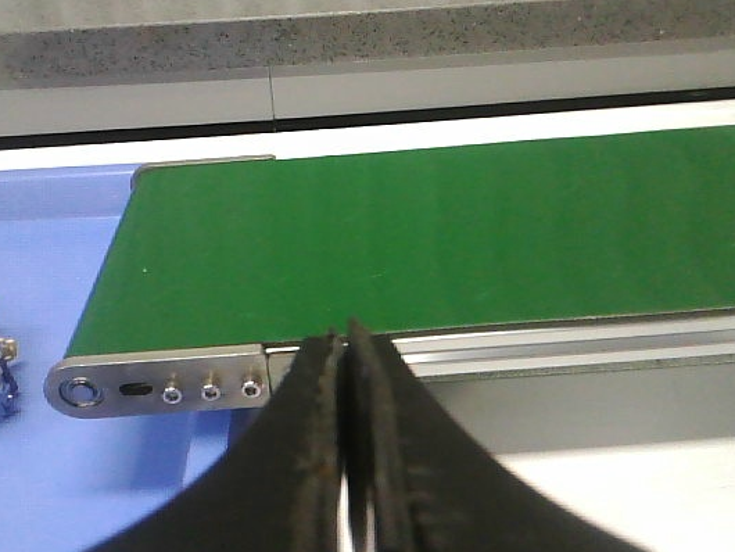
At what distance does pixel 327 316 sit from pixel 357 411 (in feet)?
0.515

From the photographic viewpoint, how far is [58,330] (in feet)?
1.217

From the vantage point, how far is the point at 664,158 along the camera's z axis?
362 mm

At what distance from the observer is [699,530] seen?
10.81 inches

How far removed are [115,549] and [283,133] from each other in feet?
1.725

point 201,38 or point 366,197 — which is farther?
point 201,38

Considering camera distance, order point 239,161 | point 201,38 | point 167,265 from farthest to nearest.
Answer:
point 201,38 → point 239,161 → point 167,265

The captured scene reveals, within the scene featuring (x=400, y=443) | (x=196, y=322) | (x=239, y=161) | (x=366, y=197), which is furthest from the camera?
(x=239, y=161)

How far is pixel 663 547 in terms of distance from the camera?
270 millimetres

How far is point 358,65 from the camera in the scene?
543mm

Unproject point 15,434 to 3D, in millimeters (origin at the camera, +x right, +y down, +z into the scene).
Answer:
(-162, 73, 317)

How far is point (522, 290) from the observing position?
280mm

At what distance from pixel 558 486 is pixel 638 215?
12.7 centimetres

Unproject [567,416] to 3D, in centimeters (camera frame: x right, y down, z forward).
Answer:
(9.0, 6.3, 31.8)

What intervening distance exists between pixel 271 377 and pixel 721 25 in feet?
1.575

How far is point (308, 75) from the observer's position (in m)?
0.547

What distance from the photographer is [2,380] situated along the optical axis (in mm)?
315

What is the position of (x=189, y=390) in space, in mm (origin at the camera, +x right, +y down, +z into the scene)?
(-68, 43, 261)

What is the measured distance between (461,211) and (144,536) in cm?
28.0

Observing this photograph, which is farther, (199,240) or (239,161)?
(239,161)

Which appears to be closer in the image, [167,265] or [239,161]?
[167,265]

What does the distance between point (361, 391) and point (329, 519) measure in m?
0.037

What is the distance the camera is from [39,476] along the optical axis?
11.71 inches
